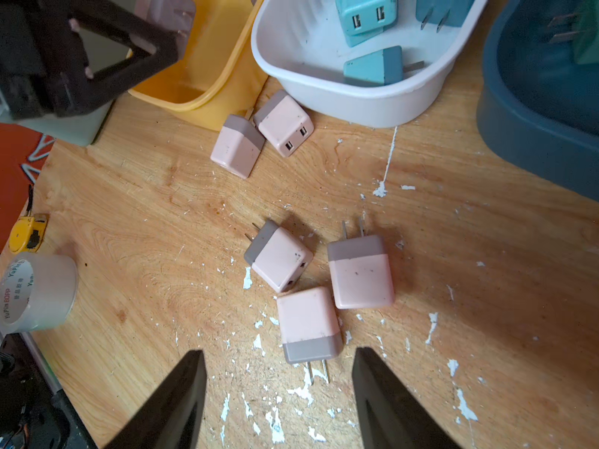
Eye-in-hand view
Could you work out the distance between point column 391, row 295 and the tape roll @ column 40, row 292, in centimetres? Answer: About 40.0 centimetres, straight-line.
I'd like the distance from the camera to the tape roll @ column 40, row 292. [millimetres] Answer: The camera is 287 millimetres from the tape roll @ column 40, row 292.
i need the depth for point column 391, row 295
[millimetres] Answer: Approximately 176 millimetres.
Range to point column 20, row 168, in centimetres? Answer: That's 44.4 centimetres.
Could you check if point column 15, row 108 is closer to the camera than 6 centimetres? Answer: no
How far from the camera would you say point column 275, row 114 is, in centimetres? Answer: Close to 23.4 centimetres.
